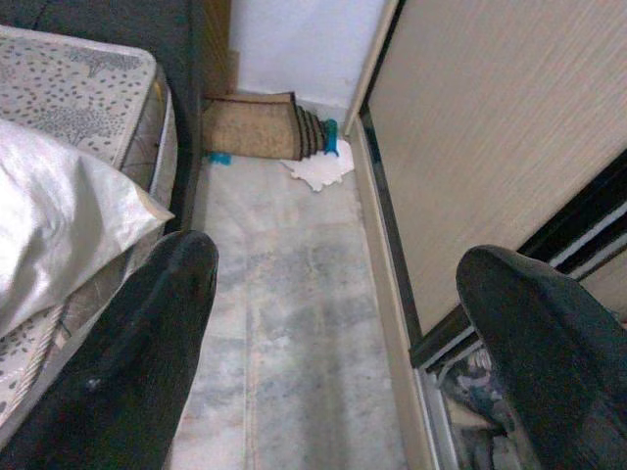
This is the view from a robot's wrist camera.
From the lens, the spot at pixel (x=421, y=365) is about 0.785 m away.
From the lens, the spot at pixel (x=281, y=120) is about 1.176 m away.
From the lens, the spot at pixel (x=126, y=168) is about 0.533 m away.
From the lens, the spot at pixel (x=345, y=214) is about 1.114 m away.
From the lens, the spot at pixel (x=472, y=378) is about 0.715 m away.
From the lens, the spot at pixel (x=357, y=186) is about 1.195 m away.
